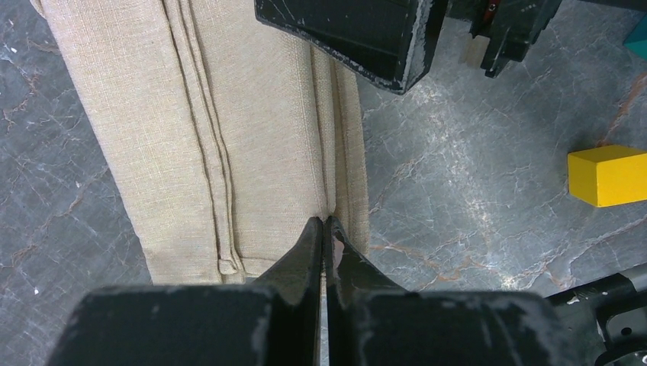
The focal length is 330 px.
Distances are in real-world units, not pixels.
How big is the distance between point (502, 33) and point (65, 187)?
0.274 meters

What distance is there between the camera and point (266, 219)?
0.206m

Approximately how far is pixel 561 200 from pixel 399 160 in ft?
0.329

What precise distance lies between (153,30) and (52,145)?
0.112 m

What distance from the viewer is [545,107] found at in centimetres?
18.4

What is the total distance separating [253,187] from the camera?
20.3cm

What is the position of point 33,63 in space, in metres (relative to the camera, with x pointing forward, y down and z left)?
(0.205, -0.076, 0.185)

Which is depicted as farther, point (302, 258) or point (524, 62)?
point (524, 62)

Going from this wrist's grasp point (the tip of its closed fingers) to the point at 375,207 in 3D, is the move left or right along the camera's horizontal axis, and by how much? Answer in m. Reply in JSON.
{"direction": "right", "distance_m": 0.031}

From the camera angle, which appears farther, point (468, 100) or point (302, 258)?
point (468, 100)

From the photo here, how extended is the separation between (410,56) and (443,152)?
11.7cm

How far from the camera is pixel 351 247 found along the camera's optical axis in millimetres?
106

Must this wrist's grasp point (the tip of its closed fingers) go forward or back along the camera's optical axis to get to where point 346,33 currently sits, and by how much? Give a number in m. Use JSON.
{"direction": "back", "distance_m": 0.046}

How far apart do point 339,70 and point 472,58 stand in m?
0.086

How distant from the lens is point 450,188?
20.2 centimetres

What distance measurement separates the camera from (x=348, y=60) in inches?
4.18

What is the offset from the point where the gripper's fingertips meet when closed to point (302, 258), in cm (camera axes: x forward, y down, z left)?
(-5.4, 0.3, 0.6)

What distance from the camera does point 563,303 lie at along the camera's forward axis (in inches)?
8.47

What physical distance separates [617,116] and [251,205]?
0.217m

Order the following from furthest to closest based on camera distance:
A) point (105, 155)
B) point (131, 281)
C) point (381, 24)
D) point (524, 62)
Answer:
point (131, 281) → point (105, 155) → point (524, 62) → point (381, 24)

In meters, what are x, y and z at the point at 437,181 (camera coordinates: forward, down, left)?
(0.202, -0.002, -0.066)

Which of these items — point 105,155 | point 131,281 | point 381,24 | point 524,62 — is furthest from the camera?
point 131,281

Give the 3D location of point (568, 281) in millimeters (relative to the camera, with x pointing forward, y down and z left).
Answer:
(212, 63, -155)

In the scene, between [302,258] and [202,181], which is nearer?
[302,258]

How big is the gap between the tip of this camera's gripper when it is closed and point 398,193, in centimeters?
7.4

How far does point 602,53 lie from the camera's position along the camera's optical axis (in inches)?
6.83

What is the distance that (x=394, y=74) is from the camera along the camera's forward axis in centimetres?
9.5
